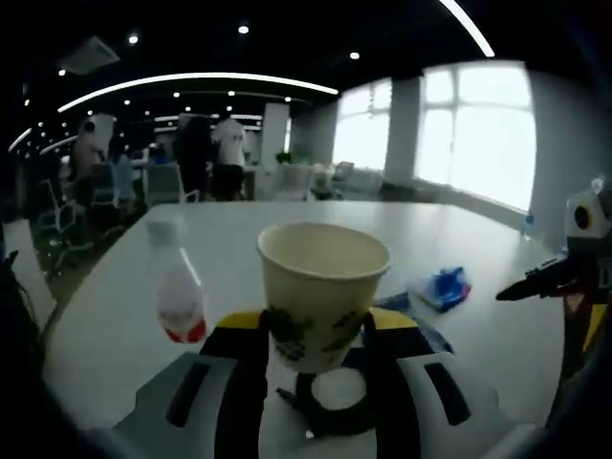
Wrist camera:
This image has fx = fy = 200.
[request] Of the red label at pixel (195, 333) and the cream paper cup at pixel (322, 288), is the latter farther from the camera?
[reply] No.
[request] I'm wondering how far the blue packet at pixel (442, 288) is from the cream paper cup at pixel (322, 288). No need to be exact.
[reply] Looks like 36 cm.
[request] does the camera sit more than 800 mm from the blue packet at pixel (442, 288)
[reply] No.
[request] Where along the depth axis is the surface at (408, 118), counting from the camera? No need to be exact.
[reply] About 250 cm.
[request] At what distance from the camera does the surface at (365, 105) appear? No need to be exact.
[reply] Around 340 cm.
